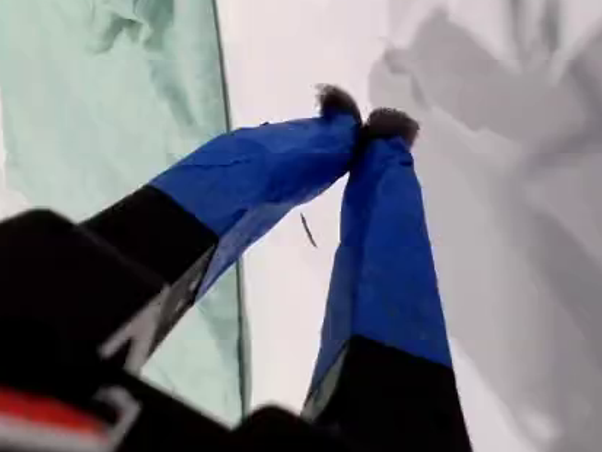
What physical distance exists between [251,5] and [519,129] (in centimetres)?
9.6

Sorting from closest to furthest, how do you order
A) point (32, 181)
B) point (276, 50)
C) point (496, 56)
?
point (496, 56) → point (276, 50) → point (32, 181)

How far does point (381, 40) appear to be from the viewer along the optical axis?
0.585 ft

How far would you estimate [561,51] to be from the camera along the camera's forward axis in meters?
0.143

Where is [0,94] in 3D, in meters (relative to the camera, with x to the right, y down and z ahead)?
(-0.156, -0.070, 0.388)

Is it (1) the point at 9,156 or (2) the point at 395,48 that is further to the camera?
(1) the point at 9,156

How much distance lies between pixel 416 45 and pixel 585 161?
0.050 m

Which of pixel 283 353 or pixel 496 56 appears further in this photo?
pixel 283 353

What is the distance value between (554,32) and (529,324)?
0.072 meters

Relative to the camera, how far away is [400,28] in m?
0.173

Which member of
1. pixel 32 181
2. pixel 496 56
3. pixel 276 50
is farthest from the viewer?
pixel 32 181

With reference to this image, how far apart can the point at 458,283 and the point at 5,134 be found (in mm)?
305

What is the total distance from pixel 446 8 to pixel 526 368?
0.091 metres

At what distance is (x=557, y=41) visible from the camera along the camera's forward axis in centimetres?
14.3

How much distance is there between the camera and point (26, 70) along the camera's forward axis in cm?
35.0

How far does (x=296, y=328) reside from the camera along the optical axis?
25.2cm

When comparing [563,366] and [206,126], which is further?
[206,126]

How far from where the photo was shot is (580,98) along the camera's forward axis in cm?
14.3

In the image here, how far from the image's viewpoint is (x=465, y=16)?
0.157 metres

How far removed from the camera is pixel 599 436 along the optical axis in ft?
0.554

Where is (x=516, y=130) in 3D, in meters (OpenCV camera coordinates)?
(0.049, -0.022, 0.158)

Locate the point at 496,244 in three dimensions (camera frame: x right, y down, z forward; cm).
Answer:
(4.8, 0.5, 17.4)

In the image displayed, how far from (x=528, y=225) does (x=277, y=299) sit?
0.370 ft
